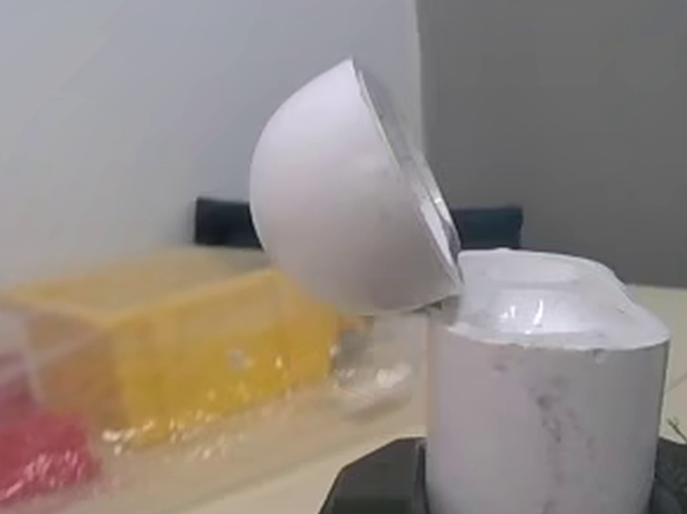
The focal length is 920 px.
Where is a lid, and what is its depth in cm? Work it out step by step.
Pixel: (347, 202)
Endpoints: (291, 97), (398, 310)
Span in pixels = sqrt((398 - 291)**2 + (310 - 97)**2) = 238 px
Physical span ~ 2.0 cm
Distance from the camera = focal length * physical span / span in pixels = 920 * 2.0 / 238 = 7.7 cm
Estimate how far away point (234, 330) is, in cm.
51.3
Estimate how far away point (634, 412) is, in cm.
7.7
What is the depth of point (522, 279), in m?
0.08
